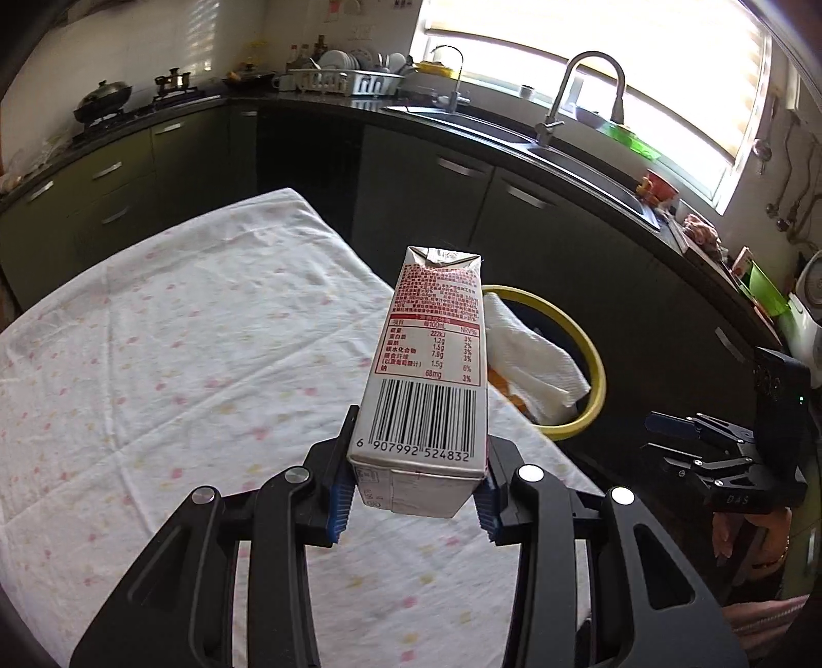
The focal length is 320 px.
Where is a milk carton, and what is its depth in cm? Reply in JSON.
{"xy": [428, 370], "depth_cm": 9.8}
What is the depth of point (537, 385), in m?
0.33
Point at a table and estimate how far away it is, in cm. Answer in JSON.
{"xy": [169, 329], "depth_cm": 22.5}
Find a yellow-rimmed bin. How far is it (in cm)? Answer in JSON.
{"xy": [590, 354], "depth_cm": 37.6}
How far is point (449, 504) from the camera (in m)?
0.10
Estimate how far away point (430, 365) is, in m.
0.10
